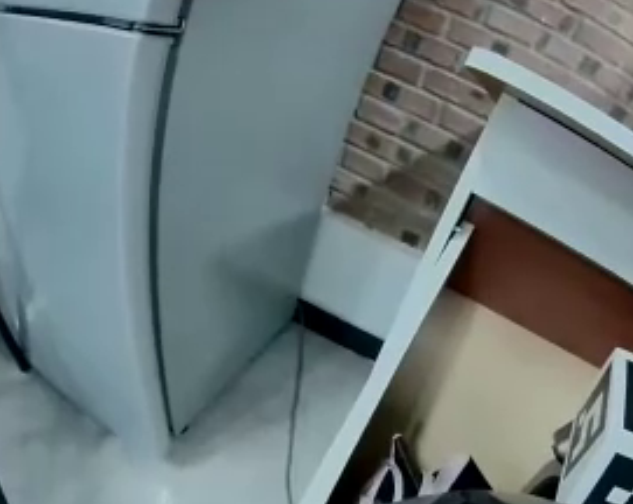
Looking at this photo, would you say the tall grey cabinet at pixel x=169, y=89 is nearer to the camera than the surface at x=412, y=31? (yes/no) yes
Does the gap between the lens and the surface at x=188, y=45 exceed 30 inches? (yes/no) no
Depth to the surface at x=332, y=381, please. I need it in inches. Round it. 35 inches
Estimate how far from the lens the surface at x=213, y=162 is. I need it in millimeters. 481 millimeters
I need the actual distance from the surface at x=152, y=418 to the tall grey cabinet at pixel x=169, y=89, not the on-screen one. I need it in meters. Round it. 0.49 meters
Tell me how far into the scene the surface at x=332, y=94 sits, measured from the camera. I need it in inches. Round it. 26 inches
